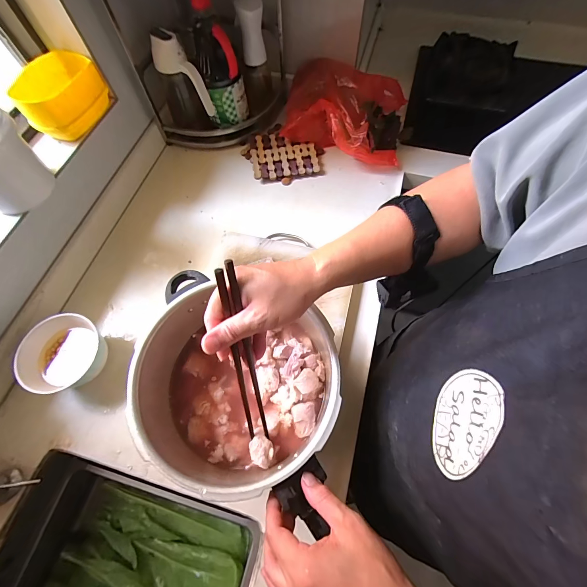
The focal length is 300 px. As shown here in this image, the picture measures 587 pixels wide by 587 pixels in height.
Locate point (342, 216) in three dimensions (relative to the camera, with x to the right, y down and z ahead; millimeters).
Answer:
(114, -178, 691)

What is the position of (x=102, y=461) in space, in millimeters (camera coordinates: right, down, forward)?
(-303, 266, 475)

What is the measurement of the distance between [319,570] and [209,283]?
0.30 metres

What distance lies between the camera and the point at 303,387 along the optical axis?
15.91 inches

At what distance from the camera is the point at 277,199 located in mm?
679

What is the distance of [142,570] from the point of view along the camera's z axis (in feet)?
1.68

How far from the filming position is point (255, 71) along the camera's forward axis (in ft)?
2.21

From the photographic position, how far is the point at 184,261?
615 mm

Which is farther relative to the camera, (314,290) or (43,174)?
(43,174)

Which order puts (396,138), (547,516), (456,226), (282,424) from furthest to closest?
(396,138)
(282,424)
(456,226)
(547,516)

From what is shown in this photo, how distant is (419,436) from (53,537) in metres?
0.74

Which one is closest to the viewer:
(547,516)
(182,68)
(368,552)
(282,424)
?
(547,516)

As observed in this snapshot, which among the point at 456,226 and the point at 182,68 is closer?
the point at 456,226

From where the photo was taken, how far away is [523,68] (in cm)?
80.7

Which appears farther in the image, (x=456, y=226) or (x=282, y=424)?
(x=282, y=424)

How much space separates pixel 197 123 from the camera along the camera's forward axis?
69.3 cm

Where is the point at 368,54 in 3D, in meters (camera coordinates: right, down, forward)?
(0.253, -0.803, 1.006)

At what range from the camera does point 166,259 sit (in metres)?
0.63

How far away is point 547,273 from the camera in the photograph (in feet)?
0.68

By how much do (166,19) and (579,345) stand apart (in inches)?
35.92

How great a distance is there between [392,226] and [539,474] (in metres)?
0.23

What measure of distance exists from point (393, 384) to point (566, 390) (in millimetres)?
215

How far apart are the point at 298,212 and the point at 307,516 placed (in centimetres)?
56.1
